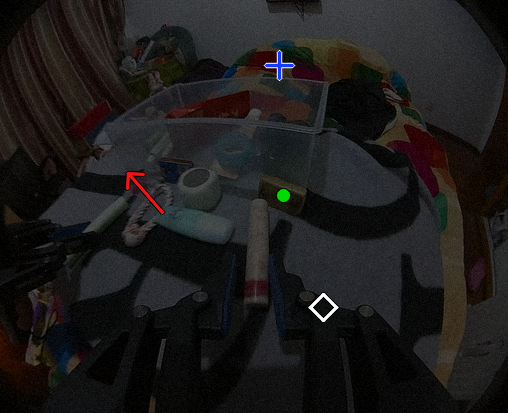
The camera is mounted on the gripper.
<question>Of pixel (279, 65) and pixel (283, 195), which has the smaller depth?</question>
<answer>pixel (283, 195)</answer>
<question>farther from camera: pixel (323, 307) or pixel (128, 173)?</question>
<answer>pixel (128, 173)</answer>
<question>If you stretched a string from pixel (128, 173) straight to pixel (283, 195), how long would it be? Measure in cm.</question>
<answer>22.0 centimeters</answer>
